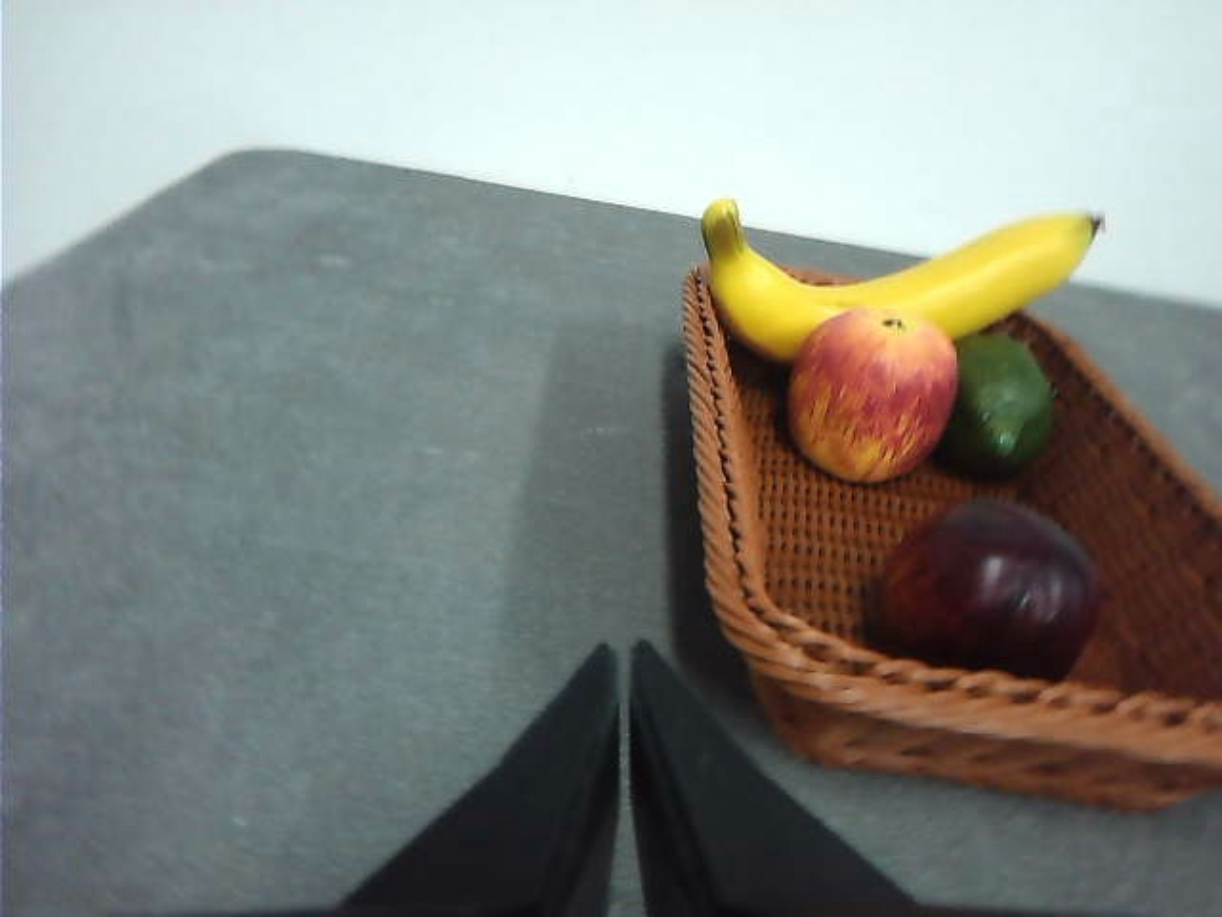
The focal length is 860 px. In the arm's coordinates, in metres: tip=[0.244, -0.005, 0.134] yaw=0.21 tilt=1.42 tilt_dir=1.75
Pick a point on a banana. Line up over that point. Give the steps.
Banana: pixel (898, 287)
Spot straight below the gripper: below the picture
Gap right in the picture ≈ 0.138 m
Gap up in the picture ≈ 0.312 m
Picture right, in the arm's axes = (cos(yaw), sin(yaw)) = (cos(0.21), sin(0.21)) = (0.978, 0.208)
Picture up, in the arm's axes = (-sin(yaw), cos(yaw)) = (-0.208, 0.978)
Move = gap right × picture right + gap up × picture up = 0.138 × (0.978, 0.208) + 0.312 × (-0.208, 0.978) = (0.070, 0.334) m
Target = tip + move = (0.244, -0.005) + (0.070, 0.334) = (0.314, 0.329) m
Length of the move = √(0.070² + 0.334²) = 0.341 m
Lined up before the move (within 0.02 m)? 0.341 ≥ 0.02, so no
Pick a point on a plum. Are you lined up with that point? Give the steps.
Plum: pixel (991, 587)
Spot straight below the gripper: below the picture
Gap right in the picture ≈ 0.117 m
Gap up in the picture ≈ 0.109 m
Picture right, in the arm's axes = (cos(yaw), sin(yaw)) = (cos(0.21), sin(0.21)) = (0.978, 0.208)
Picture up, in the arm's axes = (-sin(yaw), cos(yaw)) = (-0.208, 0.978)
Move = gap right × picture right + gap up × picture up = 0.117 × (0.978, 0.208) + 0.109 × (-0.208, 0.978) = (0.092, 0.131) m
Target = tip + move = (0.244, -0.005) + (0.092, 0.131) = (0.336, 0.126) m
Length of the move = √(0.092² + 0.131²) = 0.160 m
Lined up (within 0.02 m)? 0.160 ≥ 0.02, so no
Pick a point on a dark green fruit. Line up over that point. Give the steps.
Dark green fruit: pixel (997, 402)
Spot straight below the gripper: below the picture
Gap right in the picture ≈ 0.173 m
Gap up in the picture ≈ 0.248 m
Picture right, in the arm's axes = (cos(yaw), sin(yaw)) = (cos(0.21), sin(0.21)) = (0.978, 0.208)
Picture up, in the arm's axes = (-sin(yaw), cos(yaw)) = (-0.208, 0.978)
Move = gap right × picture right + gap up × picture up = 0.173 × (0.978, 0.208) + 0.248 × (-0.208, 0.978) = (0.118, 0.279) m
Target = tip + move = (0.244, -0.005) + (0.118, 0.279) = (0.362, 0.274) m
Length of the move = √(0.118² + 0.279²) = 0.303 m
Lined up before the move (within 0.02 m)? 0.303 ≥ 0.02, so no
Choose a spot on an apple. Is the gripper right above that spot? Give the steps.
Apple: pixel (873, 392)
Spot straight below the gripper: below the picture
Gap right in the picture ≈ 0.109 m
Gap up in the picture ≈ 0.225 m
Picture right, in the arm's axes = (cos(yaw), sin(yaw)) = (cos(0.21), sin(0.21)) = (0.978, 0.208)
Picture up, in the arm's axes = (-sin(yaw), cos(yaw)) = (-0.208, 0.978)
Move = gap right × picture right + gap up × picture up = 0.109 × (0.978, 0.208) + 0.225 × (-0.208, 0.978) = (0.060, 0.243) m
Target = tip + move = (0.244, -0.005) + (0.060, 0.243) = (0.304, 0.238) m
Length of the move = √(0.060² + 0.243²) = 0.250 m
Lined up (within 0.02 m)? 0.250 ≥ 0.02, so no
